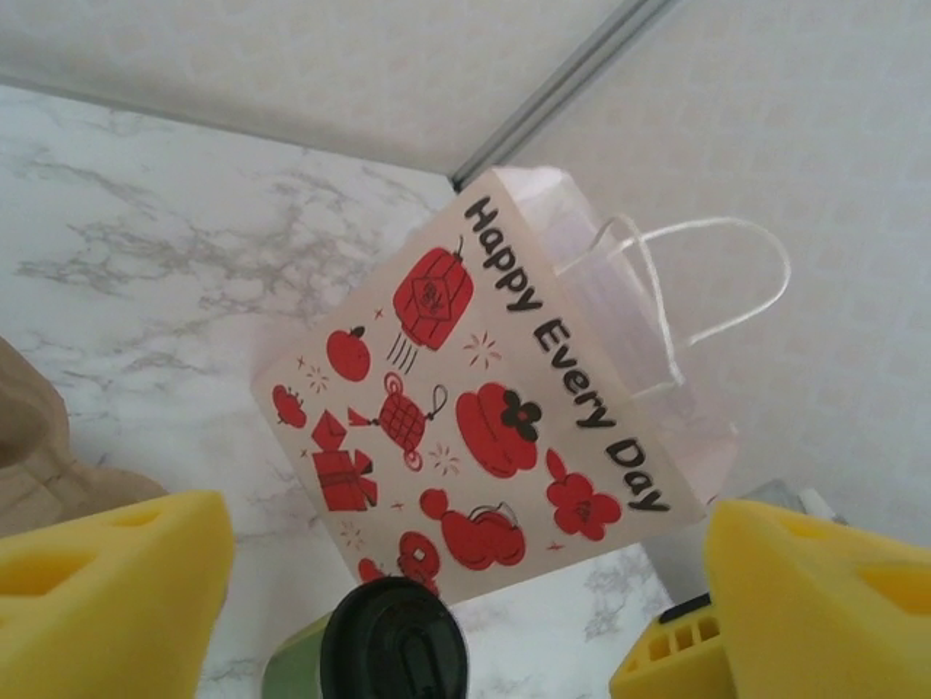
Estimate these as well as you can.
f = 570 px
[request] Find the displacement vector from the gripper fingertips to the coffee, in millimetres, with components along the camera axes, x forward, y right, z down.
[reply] [191, -36, 121]
